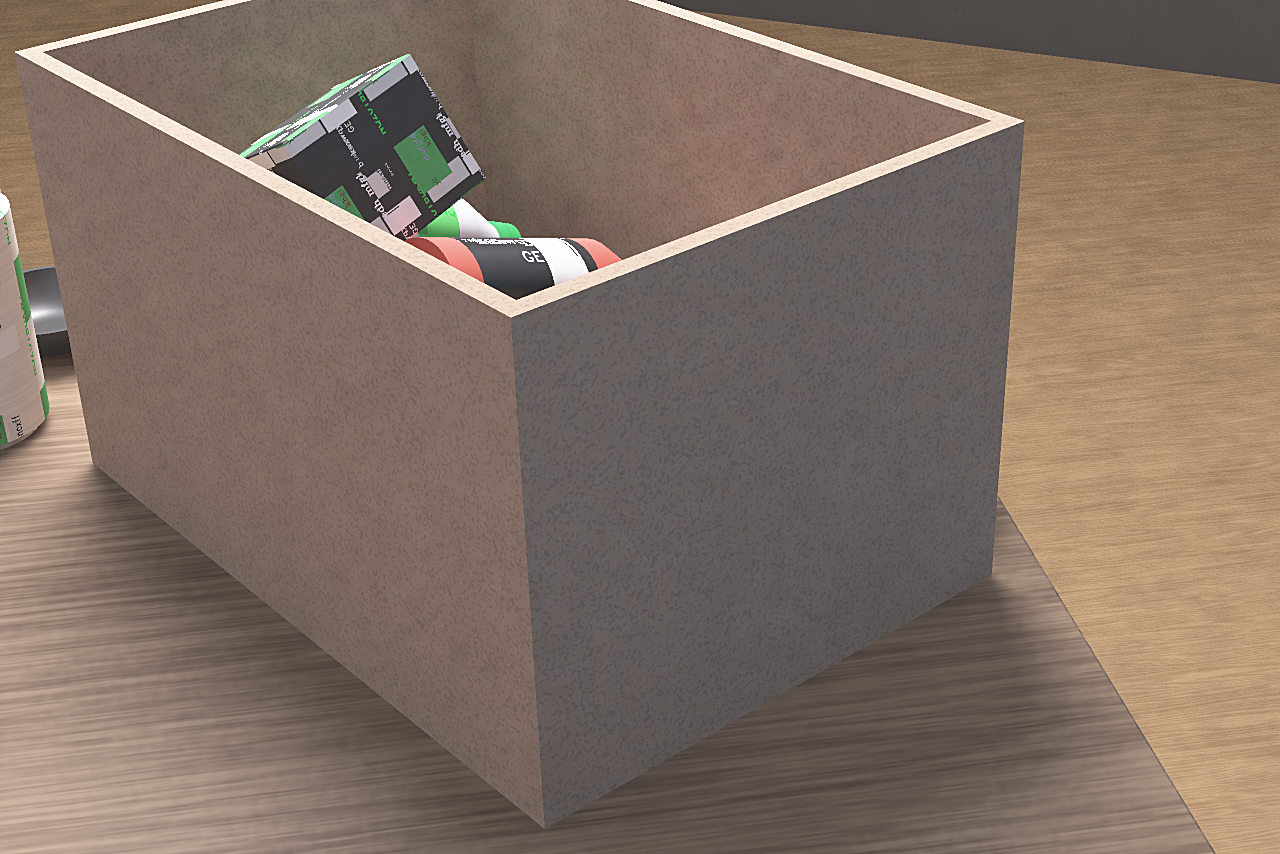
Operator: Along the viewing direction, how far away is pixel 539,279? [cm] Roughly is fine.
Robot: 83
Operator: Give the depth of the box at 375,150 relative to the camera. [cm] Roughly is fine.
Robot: 83
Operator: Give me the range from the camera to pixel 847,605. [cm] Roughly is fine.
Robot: 84
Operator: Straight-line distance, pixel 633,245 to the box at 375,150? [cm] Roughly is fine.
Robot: 22
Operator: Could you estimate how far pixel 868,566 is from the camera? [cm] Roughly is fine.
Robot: 84
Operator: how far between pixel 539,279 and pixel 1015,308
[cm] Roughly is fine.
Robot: 219
